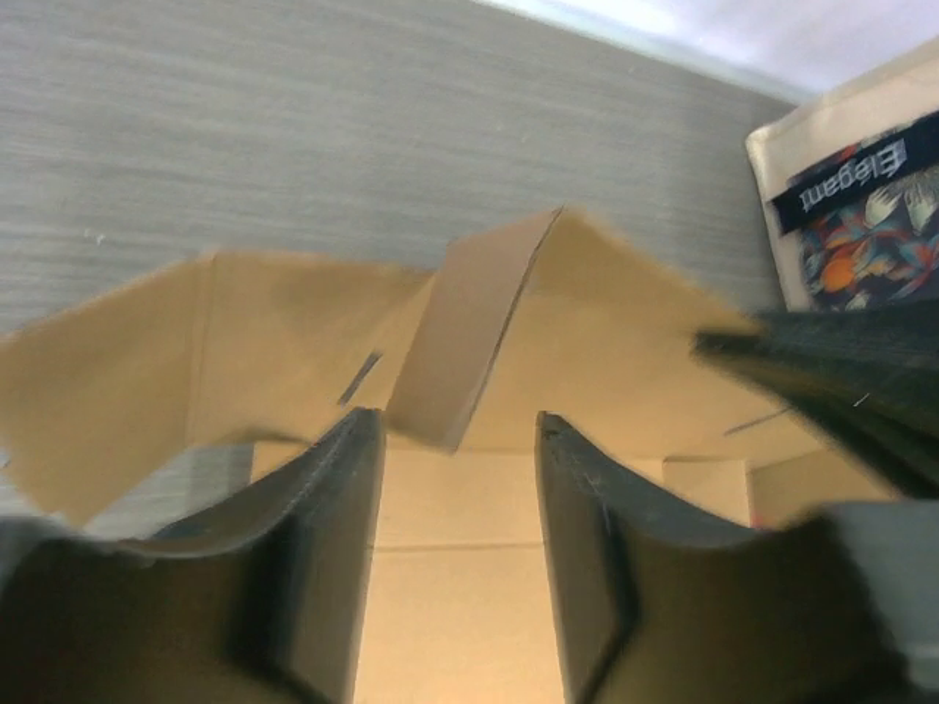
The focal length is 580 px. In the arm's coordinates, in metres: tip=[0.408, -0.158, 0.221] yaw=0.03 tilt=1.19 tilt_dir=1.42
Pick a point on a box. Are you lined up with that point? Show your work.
Box: at (539, 316)
Where the gripper would land if it went straight down: (457, 425)
Offset right in the picture ≈ 0.039 m
Offset up in the picture ≈ 0.042 m
Picture right, in the arm's axes = (cos(yaw), sin(yaw)) = (cos(0.03), sin(0.03)) = (1.000, 0.030)
Picture up, in the arm's axes = (-sin(yaw), cos(yaw)) = (-0.030, 1.000)
Move = offset right * picture right + offset up * picture up = 0.039 * (1.000, 0.030) + 0.042 * (-0.030, 1.000) = (0.038, 0.043) m
Target = tip + move = (0.408, -0.158) + (0.038, 0.043) = (0.446, -0.115) m
Length of the move = sqrt(0.038^2 + 0.043^2) = 0.057 m
Lined up (within 0.02 m)? 0.057 >= 0.02, so no
